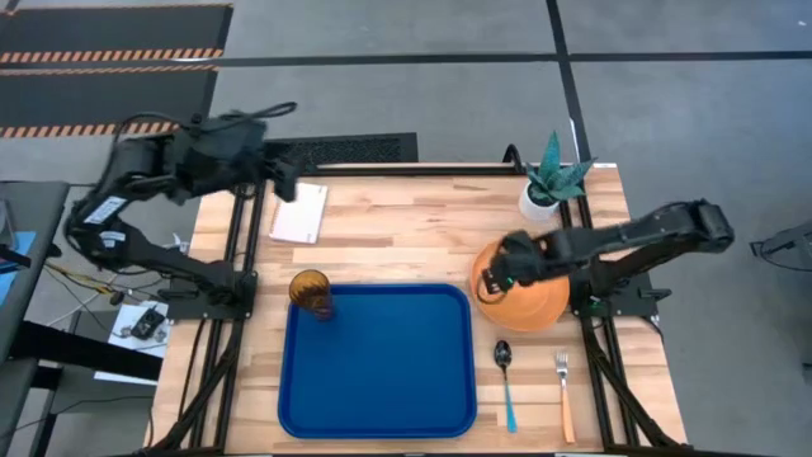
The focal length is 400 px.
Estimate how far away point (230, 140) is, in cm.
51.9
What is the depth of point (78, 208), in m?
0.60
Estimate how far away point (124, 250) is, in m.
0.69
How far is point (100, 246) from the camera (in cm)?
64.2
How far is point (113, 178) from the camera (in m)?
0.51
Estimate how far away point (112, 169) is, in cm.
53.4
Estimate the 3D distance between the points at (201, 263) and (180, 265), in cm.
5.6
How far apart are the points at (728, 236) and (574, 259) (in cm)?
25.7
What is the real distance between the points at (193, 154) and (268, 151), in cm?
20.0
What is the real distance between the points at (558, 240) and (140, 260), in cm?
74.4
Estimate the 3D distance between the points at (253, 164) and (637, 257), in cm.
75.0
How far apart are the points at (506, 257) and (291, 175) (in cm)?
40.1
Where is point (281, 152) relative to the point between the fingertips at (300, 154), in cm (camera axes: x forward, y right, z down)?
0.4, -3.5, -0.3
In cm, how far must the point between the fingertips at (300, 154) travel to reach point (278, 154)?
3.9
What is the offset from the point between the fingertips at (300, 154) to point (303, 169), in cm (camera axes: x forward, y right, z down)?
-3.0, 1.4, 3.1
